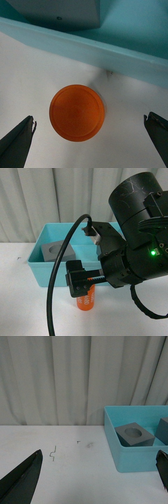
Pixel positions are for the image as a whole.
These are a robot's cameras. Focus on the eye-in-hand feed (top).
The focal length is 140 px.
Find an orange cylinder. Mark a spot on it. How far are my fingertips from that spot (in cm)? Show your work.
Where the fingertips would meet: at (83, 116), depth ≈ 10.0 cm
Orange cylinder: at (76, 112), depth ≈ 11.3 cm
Ahead = object depth - fingertip depth = 11.3 - 10.0 = 1.3 cm
Right of the fingertips ≈ -0.5 cm
Down from the fingertips ≈ -0.1 cm
Distance = sqrt(ahead^2 + right^2 + down^2) = sqrt(1.3^2 + (-0.5)^2 + (-0.1)^2) = 1.4 cm
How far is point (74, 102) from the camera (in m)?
0.114
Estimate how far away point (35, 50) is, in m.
0.219
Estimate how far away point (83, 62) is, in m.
0.195
